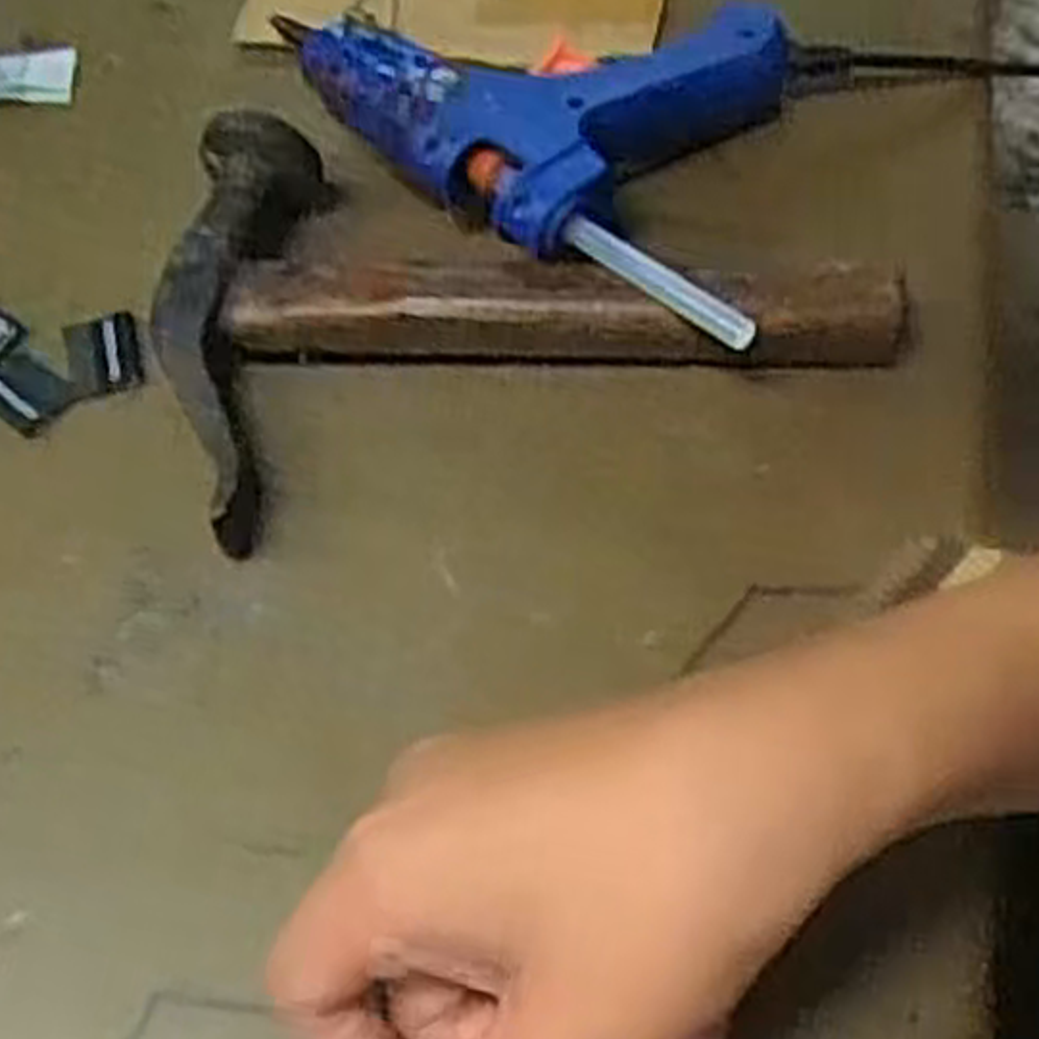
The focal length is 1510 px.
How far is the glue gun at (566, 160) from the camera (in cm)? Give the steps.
Opposite edges: (282, 42), (791, 42)
Physical size: about 13.9 cm
Size in the image = 791 - 282 = 509 px
Depth = focal length * physical size / size in the image = 1510 * 13.9 / 509 = 41.2 cm
